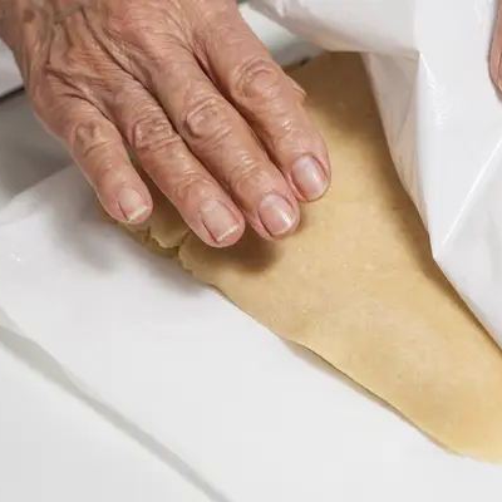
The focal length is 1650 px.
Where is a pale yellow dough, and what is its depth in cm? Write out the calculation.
Pixel: (369, 288)
Endpoints: (294, 73), (501, 461)
Size in pixels = sqrt((501 - 294)^2 + (461 - 73)^2) = 440 px
Actual size ≈ 17.5 cm
Depth = focal length * actual size / size in pixels = 1650 * 17.5 / 440 = 65.6 cm
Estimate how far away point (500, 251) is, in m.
0.627
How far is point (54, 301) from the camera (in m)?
0.683
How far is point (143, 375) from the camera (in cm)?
65.1
